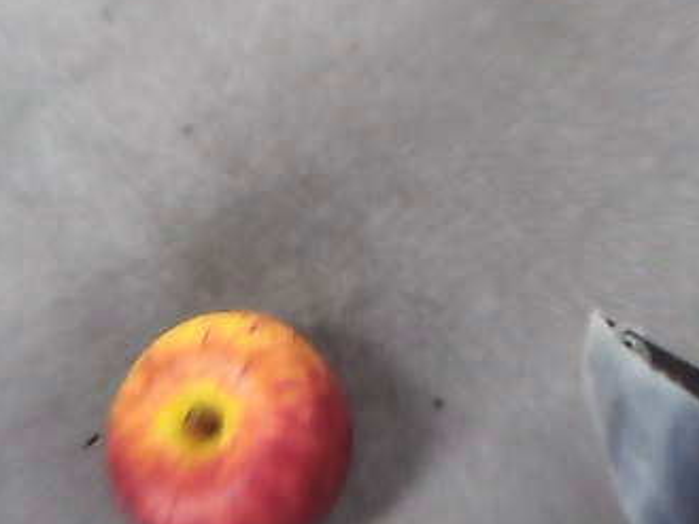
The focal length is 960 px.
> How far forward until the jaws are level with the apple at (x=230, y=433)?
4.1 inches.
> Check whether the end effector's approach axis comes within 2 inches of the apple at (x=230, y=433). True or false?
False.
